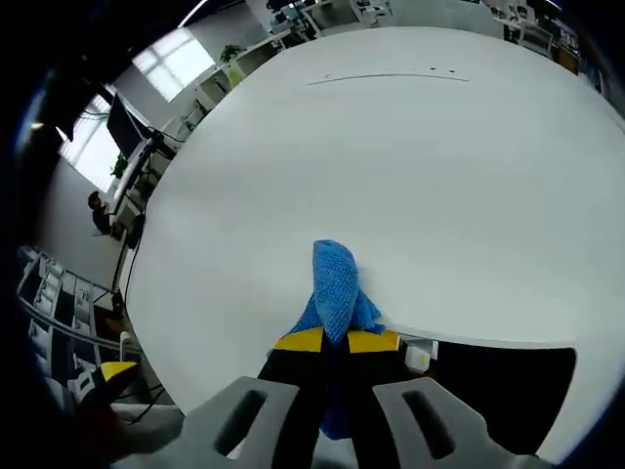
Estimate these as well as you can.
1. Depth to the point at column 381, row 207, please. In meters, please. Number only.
0.166
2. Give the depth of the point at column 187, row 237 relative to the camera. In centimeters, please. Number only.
25.9
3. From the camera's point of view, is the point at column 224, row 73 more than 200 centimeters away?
Yes.
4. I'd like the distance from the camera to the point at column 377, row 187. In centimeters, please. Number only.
17.6
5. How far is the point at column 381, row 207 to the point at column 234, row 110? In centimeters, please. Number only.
49.1
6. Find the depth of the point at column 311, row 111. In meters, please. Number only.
0.273
